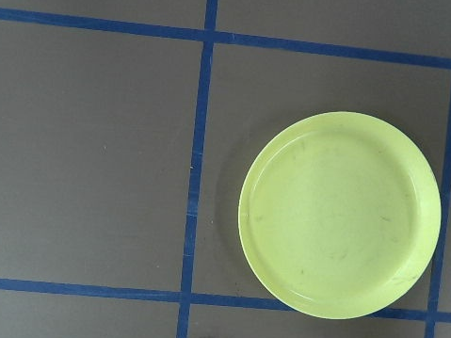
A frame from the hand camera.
width (the yellow plate) - 18 cm
depth reading for the yellow plate - 40 cm
